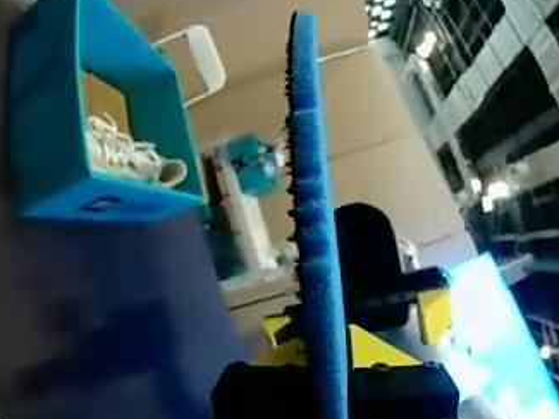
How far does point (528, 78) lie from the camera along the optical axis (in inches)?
163.36

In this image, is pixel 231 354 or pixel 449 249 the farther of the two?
pixel 449 249

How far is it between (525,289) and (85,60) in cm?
709.2

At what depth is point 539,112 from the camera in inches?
164.40

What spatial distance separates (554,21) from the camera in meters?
3.22

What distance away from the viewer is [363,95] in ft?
8.37

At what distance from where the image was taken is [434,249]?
2120mm

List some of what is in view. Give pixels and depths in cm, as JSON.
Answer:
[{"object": "insole", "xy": [310, 267], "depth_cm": 7.2}]

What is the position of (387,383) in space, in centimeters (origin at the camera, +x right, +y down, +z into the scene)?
(2.4, 4.2, 7.7)

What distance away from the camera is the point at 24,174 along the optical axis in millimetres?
360

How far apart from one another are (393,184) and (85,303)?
2.15m

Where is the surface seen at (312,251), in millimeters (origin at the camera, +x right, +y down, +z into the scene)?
(6, 9, 73)

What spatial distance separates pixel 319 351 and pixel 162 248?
0.72 metres

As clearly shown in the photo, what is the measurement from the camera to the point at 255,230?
1937 mm

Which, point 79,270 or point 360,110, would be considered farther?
point 360,110

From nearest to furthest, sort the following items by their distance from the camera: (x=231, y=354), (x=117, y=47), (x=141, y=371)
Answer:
(x=141, y=371) → (x=117, y=47) → (x=231, y=354)

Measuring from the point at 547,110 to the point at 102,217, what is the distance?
549.8 centimetres

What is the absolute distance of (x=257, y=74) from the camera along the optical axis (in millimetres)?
2779
